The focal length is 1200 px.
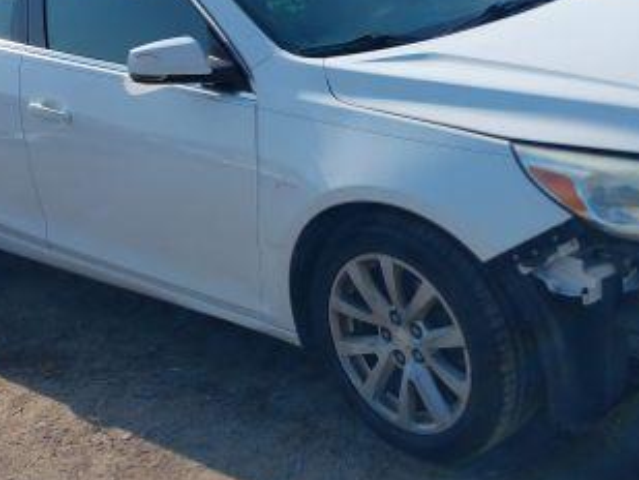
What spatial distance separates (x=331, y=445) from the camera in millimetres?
4006

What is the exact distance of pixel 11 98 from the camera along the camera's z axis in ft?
15.4

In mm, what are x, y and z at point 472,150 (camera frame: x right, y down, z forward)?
(435, -256, 3384)

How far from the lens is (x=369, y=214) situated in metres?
3.61

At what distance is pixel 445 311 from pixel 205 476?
100cm

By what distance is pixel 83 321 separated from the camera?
5.18 metres

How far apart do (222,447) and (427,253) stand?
3.65 feet

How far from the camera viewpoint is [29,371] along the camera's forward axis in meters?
4.79

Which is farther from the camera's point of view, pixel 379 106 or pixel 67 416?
pixel 67 416

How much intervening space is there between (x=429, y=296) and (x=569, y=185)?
560mm

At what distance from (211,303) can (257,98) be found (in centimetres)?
81

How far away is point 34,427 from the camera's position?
4.36m

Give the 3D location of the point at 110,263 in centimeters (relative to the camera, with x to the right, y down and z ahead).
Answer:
(-79, 9, 457)

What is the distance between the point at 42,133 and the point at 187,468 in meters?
1.45

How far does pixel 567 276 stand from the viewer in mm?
3283

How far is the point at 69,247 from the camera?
4731mm

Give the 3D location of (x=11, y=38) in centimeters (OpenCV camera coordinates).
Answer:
(-122, -80, 475)

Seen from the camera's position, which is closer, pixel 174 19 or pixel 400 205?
pixel 400 205

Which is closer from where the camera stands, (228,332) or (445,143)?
(445,143)

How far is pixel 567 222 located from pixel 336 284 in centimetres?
85

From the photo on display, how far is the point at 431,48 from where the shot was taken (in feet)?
12.7
